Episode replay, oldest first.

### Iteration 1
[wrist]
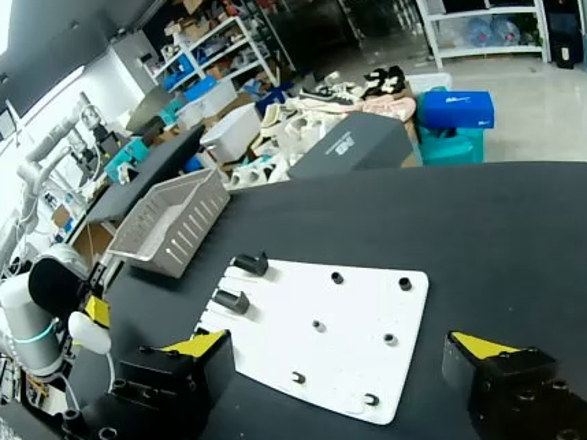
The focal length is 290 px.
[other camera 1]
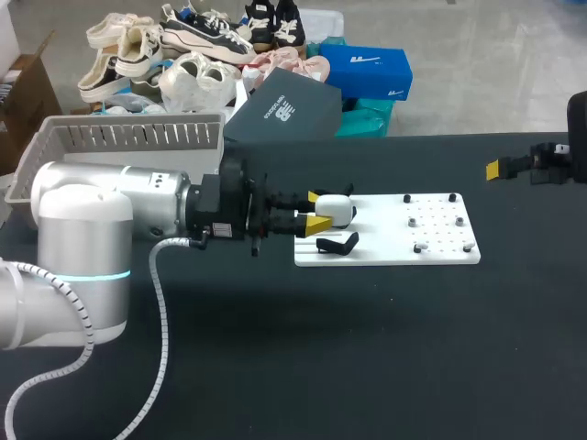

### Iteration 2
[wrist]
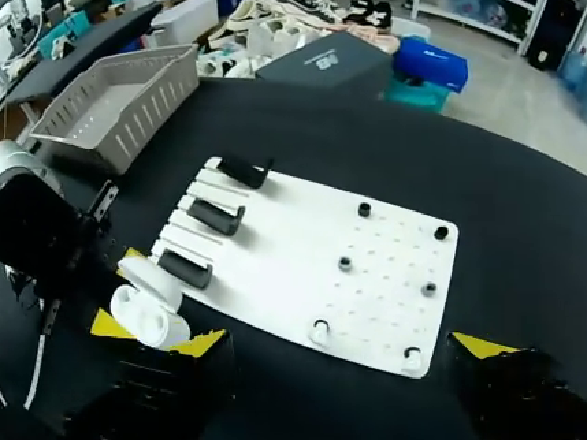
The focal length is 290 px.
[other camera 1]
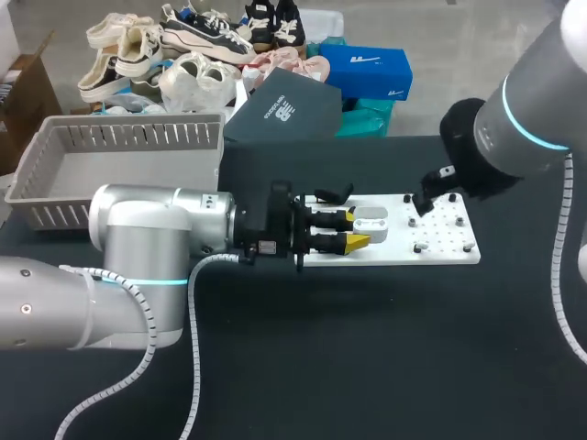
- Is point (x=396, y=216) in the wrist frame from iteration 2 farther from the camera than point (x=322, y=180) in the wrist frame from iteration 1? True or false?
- False.

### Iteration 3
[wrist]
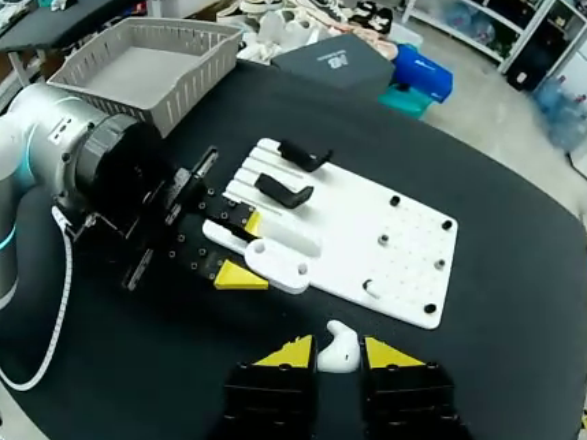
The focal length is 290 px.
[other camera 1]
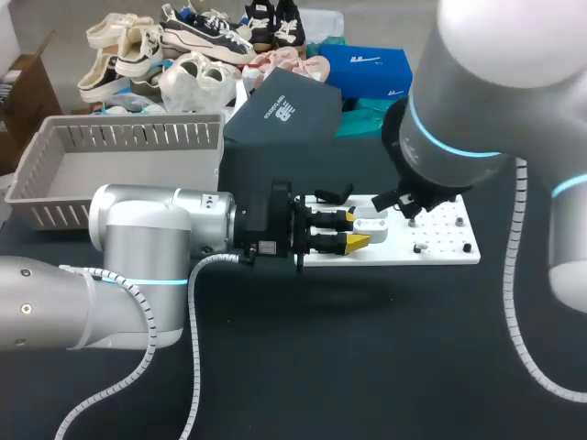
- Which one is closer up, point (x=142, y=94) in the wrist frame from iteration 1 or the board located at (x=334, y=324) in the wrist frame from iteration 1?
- The board located at (x=334, y=324) in the wrist frame from iteration 1.
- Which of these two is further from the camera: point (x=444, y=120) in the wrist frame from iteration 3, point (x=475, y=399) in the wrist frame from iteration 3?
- Point (x=444, y=120) in the wrist frame from iteration 3.
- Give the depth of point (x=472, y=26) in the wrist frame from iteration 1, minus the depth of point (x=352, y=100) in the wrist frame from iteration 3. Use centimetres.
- 151.4 centimetres.
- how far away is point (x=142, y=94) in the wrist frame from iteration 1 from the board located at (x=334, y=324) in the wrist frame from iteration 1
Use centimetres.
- 524.5 centimetres.
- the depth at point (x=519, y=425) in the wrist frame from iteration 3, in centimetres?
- 22.9 centimetres.
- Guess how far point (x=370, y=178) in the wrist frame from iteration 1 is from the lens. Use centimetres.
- 43.6 centimetres.
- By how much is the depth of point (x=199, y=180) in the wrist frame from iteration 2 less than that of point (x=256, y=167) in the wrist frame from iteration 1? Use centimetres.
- 71.3 centimetres.
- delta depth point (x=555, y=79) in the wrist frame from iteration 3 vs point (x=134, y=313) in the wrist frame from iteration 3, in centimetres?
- 138.9 centimetres.
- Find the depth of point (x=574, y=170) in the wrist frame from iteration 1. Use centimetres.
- 24.0 centimetres.
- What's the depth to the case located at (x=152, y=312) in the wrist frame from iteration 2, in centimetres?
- 14.2 centimetres.
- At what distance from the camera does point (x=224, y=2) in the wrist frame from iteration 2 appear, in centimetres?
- 239.9 centimetres.
